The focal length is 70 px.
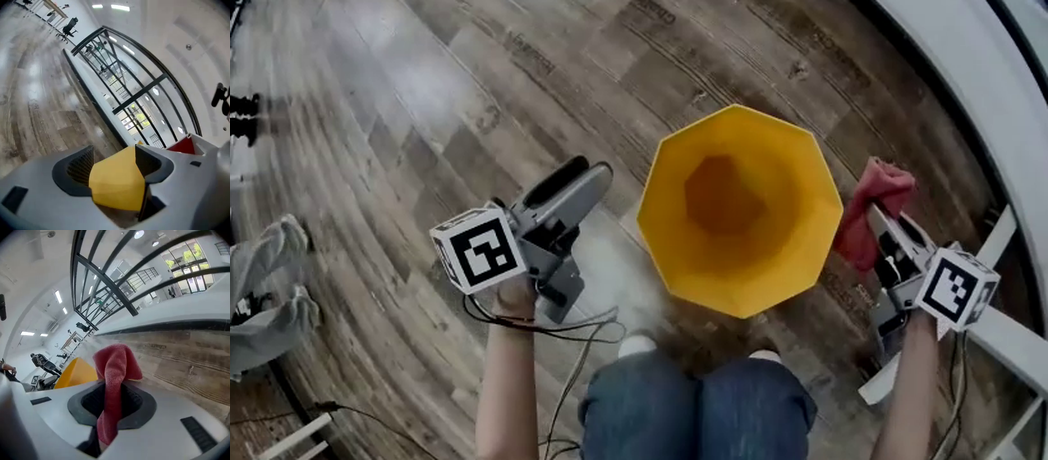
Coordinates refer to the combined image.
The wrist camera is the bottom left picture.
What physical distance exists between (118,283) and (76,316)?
5955 millimetres

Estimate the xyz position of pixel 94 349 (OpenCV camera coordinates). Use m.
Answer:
(-0.391, 0.089, 1.234)

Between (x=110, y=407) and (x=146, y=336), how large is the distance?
1.633ft

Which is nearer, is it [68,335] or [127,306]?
[127,306]

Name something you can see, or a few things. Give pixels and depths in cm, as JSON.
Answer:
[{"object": "cloth", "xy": [114, 362], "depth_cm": 8.9}, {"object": "bin", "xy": [74, 371], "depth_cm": 13.3}]

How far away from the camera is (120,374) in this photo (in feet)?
0.277

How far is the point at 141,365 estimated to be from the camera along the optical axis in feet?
1.185

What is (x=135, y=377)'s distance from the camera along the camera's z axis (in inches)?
4.03

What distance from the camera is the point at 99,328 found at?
200.2 centimetres

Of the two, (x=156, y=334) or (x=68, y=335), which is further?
(x=68, y=335)

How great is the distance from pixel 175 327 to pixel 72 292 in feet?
4.674

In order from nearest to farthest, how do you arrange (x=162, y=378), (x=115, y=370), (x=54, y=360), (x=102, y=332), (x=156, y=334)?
1. (x=115, y=370)
2. (x=162, y=378)
3. (x=156, y=334)
4. (x=102, y=332)
5. (x=54, y=360)

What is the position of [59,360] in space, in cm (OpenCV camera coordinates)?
(-420.7, 121.7, 420.7)

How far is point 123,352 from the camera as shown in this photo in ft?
0.311

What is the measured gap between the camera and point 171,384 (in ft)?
0.638

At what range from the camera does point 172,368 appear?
23.2 cm

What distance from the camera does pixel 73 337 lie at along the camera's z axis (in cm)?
304.0

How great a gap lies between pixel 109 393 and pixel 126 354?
0.189 ft
